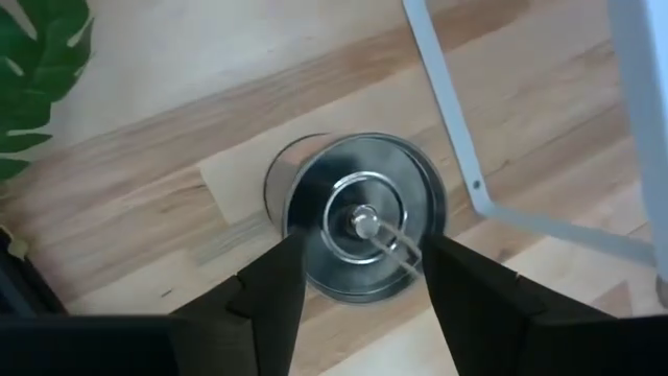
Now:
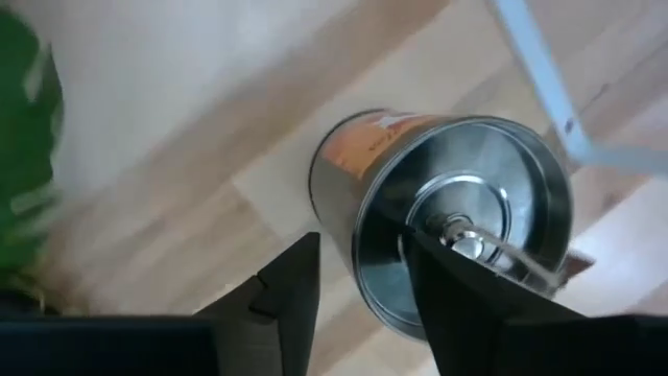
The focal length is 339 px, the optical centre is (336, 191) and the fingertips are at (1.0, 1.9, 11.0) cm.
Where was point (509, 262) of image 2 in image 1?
[402, 252]
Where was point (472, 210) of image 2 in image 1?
[377, 204]
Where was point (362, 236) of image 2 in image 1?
[291, 205]
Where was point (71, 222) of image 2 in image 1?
[45, 167]
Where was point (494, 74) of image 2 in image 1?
[425, 130]
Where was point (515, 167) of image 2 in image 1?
[412, 178]
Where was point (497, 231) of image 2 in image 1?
[395, 223]
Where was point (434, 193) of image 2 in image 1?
[350, 186]
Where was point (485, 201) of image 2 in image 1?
[388, 198]
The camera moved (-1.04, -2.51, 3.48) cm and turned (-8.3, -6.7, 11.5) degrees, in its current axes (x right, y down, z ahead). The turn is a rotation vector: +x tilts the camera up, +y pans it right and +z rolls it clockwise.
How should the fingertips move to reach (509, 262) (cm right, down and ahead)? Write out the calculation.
In image 1: (402, 252)
Lens distortion: small
With the camera's turn undone = (402, 252) rotated by (8.3, 6.7, -11.5) degrees = (449, 185)
Shift in y = 185 - 262 = -77 px
Pixels from centre = 185 - 191 = -6 px
Depth = (focal length * move down - pixels from centre * move ahead) / shift = (339 * (-2.51) - (-6) * 3.48) / (-77) = (-850.89 - (-20.88)) / (-77) = -830.01 / (-77) = 10.8 cm
Right of the camera = (x - centre x) * depth / focal length = (509 - 336) * 10.8 / 339 = 5.5 cm
Down from the camera = (y - centre y) * depth / focal length = (262 - 191) * 10.8 / 339 = 2.3 cm
Offset = (right, down, depth) - fingertips = (5.5, 2.3, 10.8) - (1.0, 1.9, 11.0) = (4.5, 0.4, -0.2) cm
Would the fingertips close on that exact spot? maybe
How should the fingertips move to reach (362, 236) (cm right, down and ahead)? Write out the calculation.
In image 1: (291, 205)
Lens distortion: small
With the camera's turn undone = (291, 205) rotated by (8.3, 6.7, -11.5) degrees = (329, 161)
Shift in y = 161 - 236 = -75 px
Pixels from centre = 161 - 191 = -30 px
Depth = (focal length * move down - pixels from centre * move ahead) / shift = (339 * (-2.51) - (-30) * 3.48) / (-75) = (-850.89 - (-104.4)) / (-75) = -746.49 / (-75) = 10.0 cm
Right of the camera = (x - centre x) * depth / focal length = (362 - 336) * 10.0 / 339 = 0.8 cm
Down from the camera = (y - centre y) * depth / focal length = (236 - 191) * 10.0 / 339 = 1.3 cm
Offset = (right, down, depth) - fingertips = (0.8, 1.3, 10.0) - (1.0, 1.9, 11.0) = (-0.2, -0.6, -1.0) cm
Would the fingertips close on that exact spot? yes
